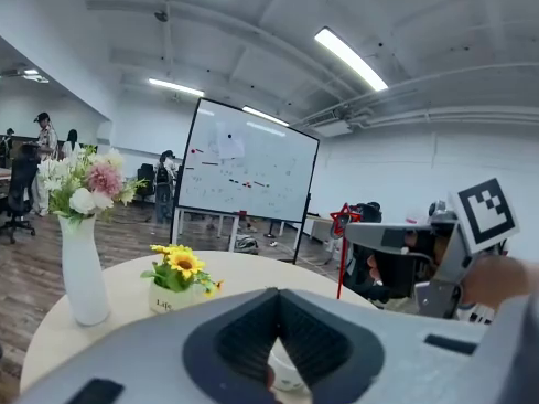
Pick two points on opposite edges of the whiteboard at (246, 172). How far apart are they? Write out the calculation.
True size ≈ 84.3 cm
Opposite edges: (236, 212), (260, 117)
Size in the image = sqrt((260 - 236)^2 + (212 - 117)^2) = 98 px
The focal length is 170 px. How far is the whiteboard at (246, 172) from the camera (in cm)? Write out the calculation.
Distance = focal length * true size / size in the image = 170 * 84.3 / 98 = 146.2 cm
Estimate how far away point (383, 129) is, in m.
2.983
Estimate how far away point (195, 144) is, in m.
1.157
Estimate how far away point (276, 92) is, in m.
3.514
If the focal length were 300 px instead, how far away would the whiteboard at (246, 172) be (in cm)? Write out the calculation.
Distance = focal length * true size / size in the image = 300 * 84.3 / 98 = 258.1 cm
